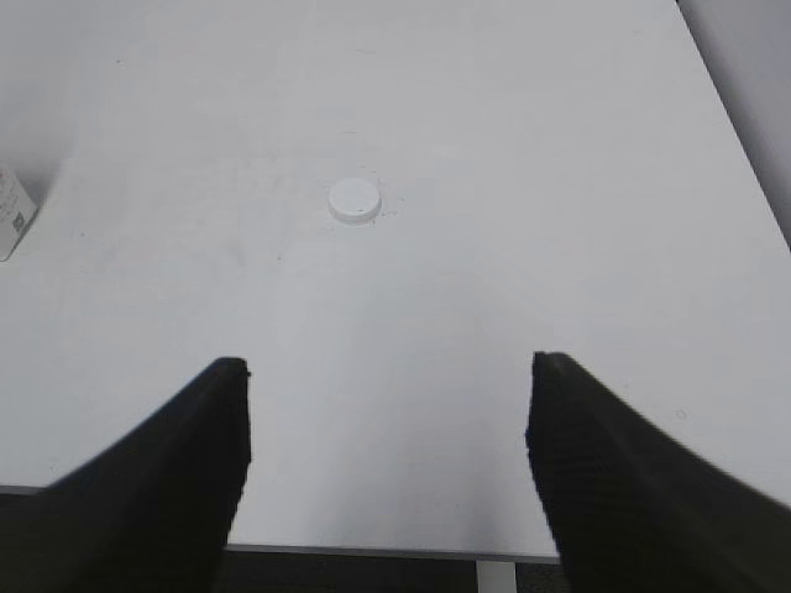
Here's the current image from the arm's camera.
the label camera depth ... 438 mm.
fingertip-to-label lateral offset ... Left 262 mm.
